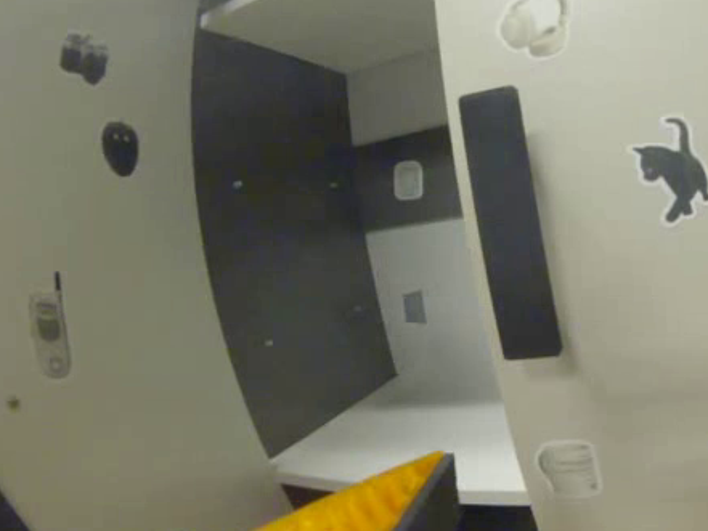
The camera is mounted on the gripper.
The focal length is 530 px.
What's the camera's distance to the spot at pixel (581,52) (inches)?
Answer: 8.8 in
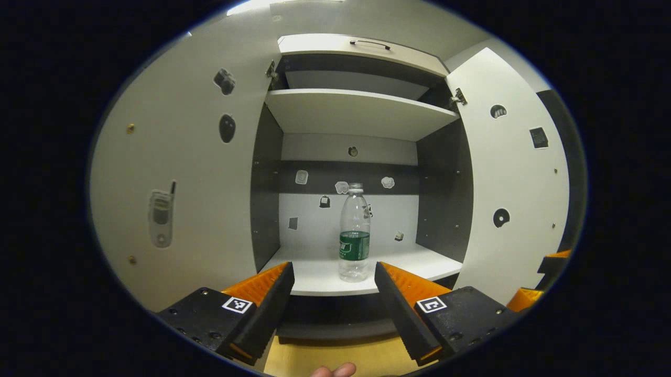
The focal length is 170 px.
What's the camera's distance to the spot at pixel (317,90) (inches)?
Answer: 11.4 in
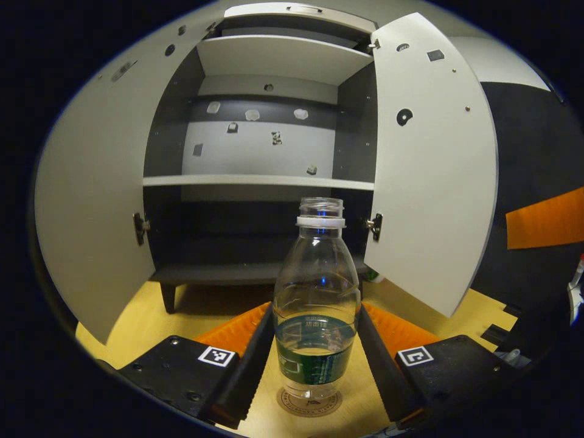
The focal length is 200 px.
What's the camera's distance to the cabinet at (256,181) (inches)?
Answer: 11.9 in
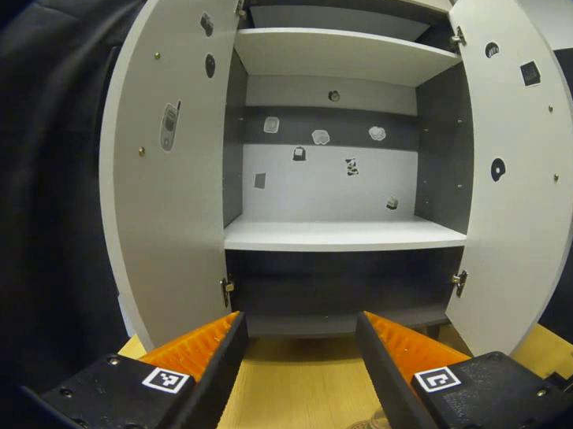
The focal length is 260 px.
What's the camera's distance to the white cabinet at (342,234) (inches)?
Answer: 18.6 in
